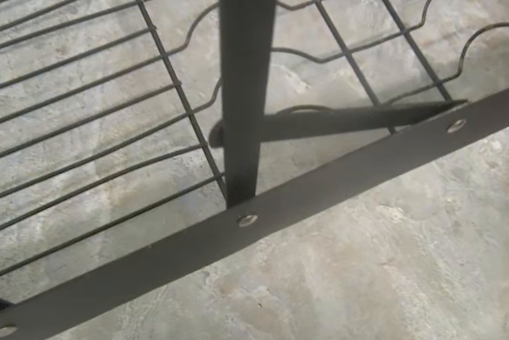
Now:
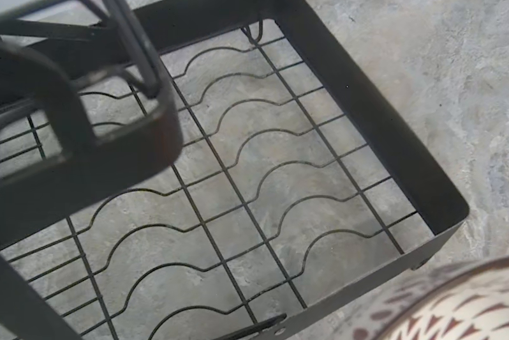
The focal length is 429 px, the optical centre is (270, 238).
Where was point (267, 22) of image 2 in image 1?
out of view
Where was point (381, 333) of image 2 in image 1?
moved
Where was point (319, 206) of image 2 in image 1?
out of view
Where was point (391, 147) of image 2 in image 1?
out of view
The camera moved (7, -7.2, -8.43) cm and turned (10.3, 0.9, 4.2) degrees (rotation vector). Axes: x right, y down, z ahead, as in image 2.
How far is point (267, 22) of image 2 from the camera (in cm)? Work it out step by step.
In image 1: out of view, so can't triangulate
Depth ≈ 43.8 cm
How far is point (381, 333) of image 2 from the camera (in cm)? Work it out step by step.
In image 1: it moved, so can't triangulate
Depth ≈ 8.8 cm
